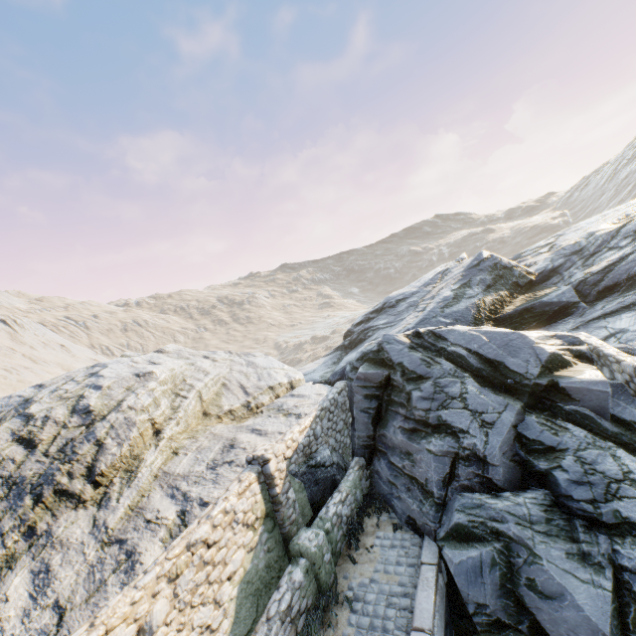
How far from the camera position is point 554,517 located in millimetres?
6461

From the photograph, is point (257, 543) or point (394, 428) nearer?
point (257, 543)

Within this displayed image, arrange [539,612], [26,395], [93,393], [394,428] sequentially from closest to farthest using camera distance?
[539,612] < [394,428] < [93,393] < [26,395]

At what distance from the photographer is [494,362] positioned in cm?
891

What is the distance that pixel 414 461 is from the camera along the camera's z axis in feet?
28.6

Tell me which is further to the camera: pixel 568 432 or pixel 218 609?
pixel 568 432

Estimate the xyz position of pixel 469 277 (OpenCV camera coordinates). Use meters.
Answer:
(7.13, -1.89, 14.96)

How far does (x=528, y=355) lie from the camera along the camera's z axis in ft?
28.5

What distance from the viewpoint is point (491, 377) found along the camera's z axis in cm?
879

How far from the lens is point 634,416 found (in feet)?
24.1

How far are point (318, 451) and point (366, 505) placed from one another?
2151 mm

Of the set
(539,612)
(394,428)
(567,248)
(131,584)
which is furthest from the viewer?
(567,248)

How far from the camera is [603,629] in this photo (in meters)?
5.13

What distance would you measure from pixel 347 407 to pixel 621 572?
830 cm

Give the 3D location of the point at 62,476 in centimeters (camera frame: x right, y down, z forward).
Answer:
(-751, 465, 933)

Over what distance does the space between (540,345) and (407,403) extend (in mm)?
3958

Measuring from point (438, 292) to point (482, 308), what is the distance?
7.29 feet

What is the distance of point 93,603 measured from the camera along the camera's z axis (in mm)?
6320

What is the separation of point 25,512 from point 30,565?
183cm

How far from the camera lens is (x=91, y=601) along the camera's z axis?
20.9ft

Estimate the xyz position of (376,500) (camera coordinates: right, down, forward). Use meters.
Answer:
(1.77, 5.56, 9.69)

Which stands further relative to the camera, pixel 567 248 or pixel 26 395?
pixel 567 248

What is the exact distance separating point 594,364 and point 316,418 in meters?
8.47
